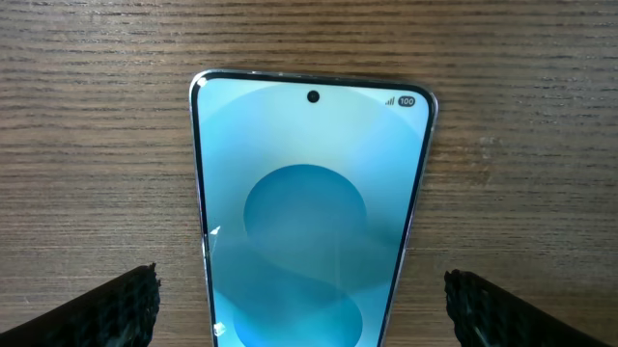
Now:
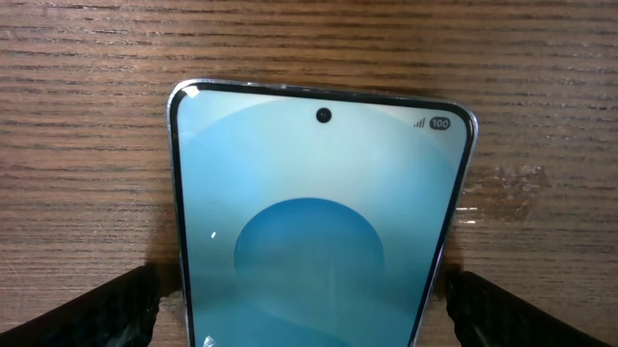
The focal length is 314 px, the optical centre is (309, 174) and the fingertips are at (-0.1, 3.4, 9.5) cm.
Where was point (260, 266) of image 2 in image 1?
[265, 223]
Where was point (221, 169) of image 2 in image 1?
[233, 142]
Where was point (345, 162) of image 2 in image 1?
[331, 134]
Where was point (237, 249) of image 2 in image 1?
[246, 209]
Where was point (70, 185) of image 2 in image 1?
[109, 159]
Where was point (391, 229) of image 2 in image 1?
[371, 190]
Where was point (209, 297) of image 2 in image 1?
[223, 253]
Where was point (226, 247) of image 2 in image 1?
[237, 208]
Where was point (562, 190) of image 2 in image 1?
[516, 157]
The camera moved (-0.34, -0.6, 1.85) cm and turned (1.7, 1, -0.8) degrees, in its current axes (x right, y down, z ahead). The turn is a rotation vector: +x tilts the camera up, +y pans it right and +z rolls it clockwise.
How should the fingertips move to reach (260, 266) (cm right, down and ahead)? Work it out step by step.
Match in image 1: (265, 223)
Lens distortion: small
Corrected for the turn = (265, 223) rotated by (-1.7, -1, 0.8) degrees = (258, 232)
Disparity in y = 232 - 266 = -34 px
Pixels from centre = 232 - 174 = 58 px
Depth = (focal length * move down - pixels from centre * move ahead) / disparity = (314 * (-0.6) - 58 * 1.85) / (-34) = (-188.4 - 107.3) / (-34) = -295.7 / (-34) = 8.7 cm
Right of the camera = (x - centre x) * depth / focal length = (260 - 309) * 8.7 / 314 = -1.4 cm
Down from the camera = (y - centre y) * depth / focal length = (266 - 174) * 8.7 / 314 = 2.5 cm
From the fingertips = (right, down, depth) - fingertips = (-1.4, 2.5, 8.7) - (-0.1, 3.4, 9.5) = (-1.3, -0.9, -0.8) cm
Is that point where the fingertips would close? maybe
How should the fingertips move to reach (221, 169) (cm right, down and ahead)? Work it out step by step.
Match in image 1: (233, 142)
Lens distortion: small
Corrected for the turn = (233, 142) rotated by (-1.7, -1, 0.8) degrees = (228, 150)
Disparity in y = 150 - 169 = -19 px
Pixels from centre = 150 - 174 = -24 px
Depth = (focal length * move down - pixels from centre * move ahead) / disparity = (314 * (-0.6) - (-24) * 1.85) / (-19) = (-188.4 - (-44.4)) / (-19) = -144 / (-19) = 7.6 cm
Right of the camera = (x - centre x) * depth / focal length = (221 - 309) * 7.6 / 314 = -2.1 cm
Down from the camera = (y - centre y) * depth / focal length = (169 - 174) * 7.6 / 314 = -0.1 cm
From the fingertips = (right, down, depth) - fingertips = (-2.1, -0.1, 7.6) - (-0.1, 3.4, 9.5) = (-2.0, -3.5, -1.9) cm
Is that point where the fingertips would close? no
